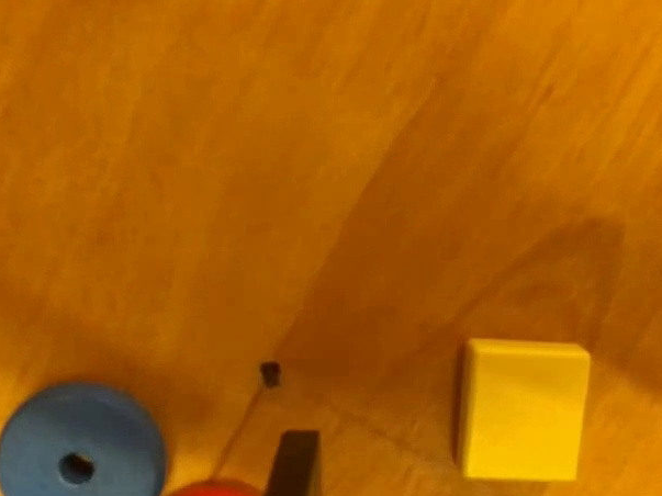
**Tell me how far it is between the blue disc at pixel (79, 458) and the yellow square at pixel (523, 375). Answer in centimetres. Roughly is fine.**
approx. 11 cm

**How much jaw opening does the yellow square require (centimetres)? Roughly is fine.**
approx. 3 cm

